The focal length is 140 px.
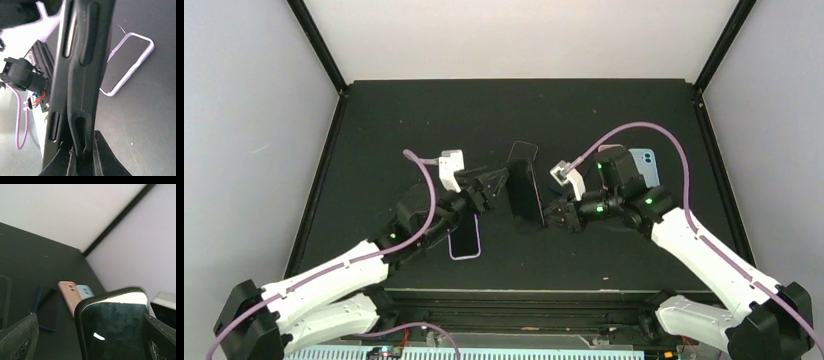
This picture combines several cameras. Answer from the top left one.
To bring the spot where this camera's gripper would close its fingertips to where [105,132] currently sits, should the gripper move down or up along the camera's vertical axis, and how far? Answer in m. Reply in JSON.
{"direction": "down", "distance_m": 0.061}

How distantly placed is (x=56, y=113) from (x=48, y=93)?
41.3cm

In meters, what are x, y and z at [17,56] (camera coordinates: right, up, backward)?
(-0.366, 0.161, -0.723)

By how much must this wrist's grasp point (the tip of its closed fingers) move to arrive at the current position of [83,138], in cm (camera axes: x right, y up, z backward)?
(0.0, 1.0, 2.8)

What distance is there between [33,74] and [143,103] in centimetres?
32.2

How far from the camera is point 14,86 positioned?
0.404 m

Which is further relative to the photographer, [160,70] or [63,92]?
[160,70]

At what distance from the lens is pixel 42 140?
0.415 meters

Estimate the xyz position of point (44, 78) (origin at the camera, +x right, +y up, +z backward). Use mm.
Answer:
(-146, 31, -470)

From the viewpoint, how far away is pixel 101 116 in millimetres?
329

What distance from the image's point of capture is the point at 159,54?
0.984 ft

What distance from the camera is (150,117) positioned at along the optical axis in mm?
267

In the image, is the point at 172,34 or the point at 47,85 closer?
the point at 172,34

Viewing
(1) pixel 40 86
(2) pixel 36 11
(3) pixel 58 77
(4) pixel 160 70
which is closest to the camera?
(3) pixel 58 77

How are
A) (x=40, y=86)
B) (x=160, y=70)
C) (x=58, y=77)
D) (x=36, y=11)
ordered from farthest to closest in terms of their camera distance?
(x=40, y=86) > (x=160, y=70) > (x=36, y=11) > (x=58, y=77)

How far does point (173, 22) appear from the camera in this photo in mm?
306

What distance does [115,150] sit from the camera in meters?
0.284

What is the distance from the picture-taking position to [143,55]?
0.309 meters

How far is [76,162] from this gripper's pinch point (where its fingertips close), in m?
0.024

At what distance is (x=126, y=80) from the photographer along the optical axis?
0.321 metres

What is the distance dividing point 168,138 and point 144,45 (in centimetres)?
18.9

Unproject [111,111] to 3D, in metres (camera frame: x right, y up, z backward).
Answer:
(0.051, -0.051, -0.319)

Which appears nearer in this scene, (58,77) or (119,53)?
(58,77)

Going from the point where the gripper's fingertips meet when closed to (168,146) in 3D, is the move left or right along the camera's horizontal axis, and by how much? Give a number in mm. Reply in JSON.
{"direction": "right", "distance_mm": 132}

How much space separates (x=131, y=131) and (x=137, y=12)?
0.298 metres

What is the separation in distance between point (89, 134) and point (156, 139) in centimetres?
22.8

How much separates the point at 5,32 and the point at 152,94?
2.152 ft
